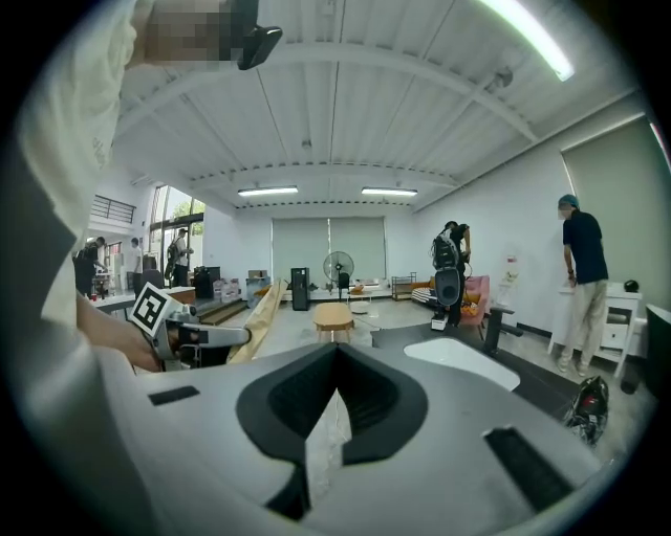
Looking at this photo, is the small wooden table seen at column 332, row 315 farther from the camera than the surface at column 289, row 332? no
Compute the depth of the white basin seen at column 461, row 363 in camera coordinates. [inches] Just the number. 18.9
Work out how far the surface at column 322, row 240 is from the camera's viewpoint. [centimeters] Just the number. 499.7
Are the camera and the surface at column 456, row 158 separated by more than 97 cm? yes
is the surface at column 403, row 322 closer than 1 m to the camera no
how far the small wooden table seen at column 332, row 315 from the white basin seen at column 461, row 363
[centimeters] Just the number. 180.7
